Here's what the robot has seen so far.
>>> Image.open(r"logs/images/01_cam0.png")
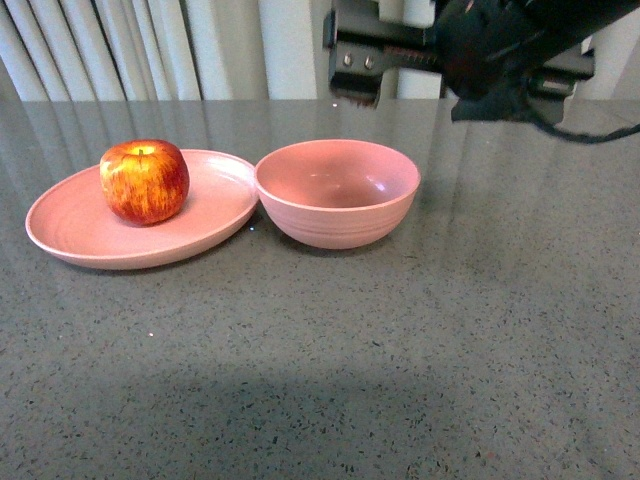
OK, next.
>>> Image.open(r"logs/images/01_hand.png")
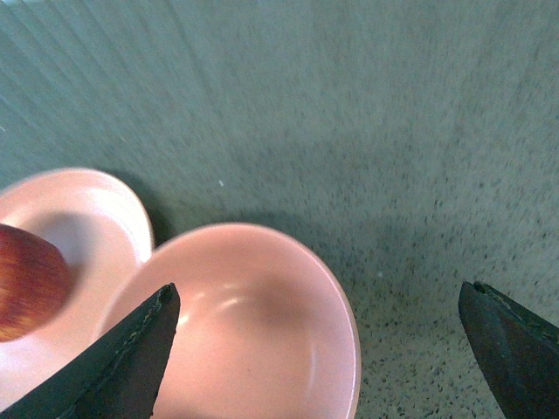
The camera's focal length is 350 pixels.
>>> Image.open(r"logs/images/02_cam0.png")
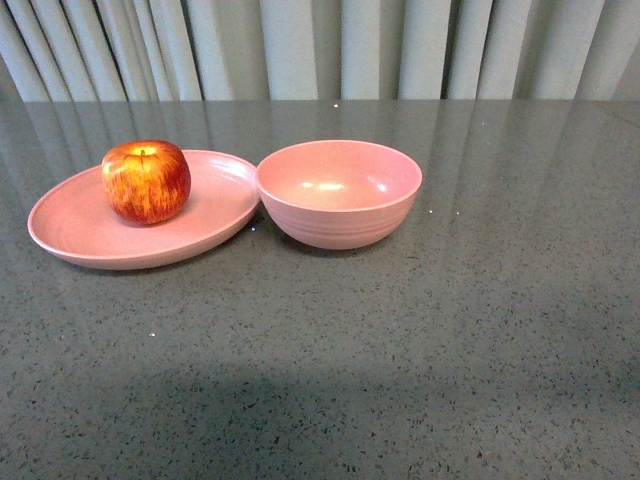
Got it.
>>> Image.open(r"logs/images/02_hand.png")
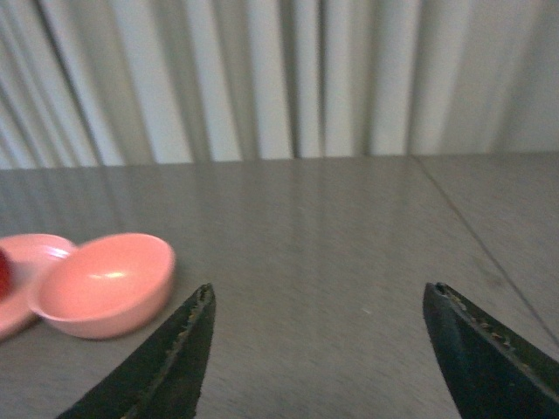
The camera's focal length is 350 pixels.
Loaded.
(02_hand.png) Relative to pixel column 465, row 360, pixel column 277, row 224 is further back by 0.46 m.
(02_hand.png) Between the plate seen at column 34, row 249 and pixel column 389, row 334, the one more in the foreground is pixel column 389, row 334.
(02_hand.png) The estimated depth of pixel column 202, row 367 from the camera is 0.09 m.
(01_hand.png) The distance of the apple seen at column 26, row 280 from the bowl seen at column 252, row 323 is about 0.14 m.
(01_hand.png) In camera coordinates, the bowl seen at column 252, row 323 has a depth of 0.22 m.
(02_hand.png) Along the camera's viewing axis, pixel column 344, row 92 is 0.66 m out.
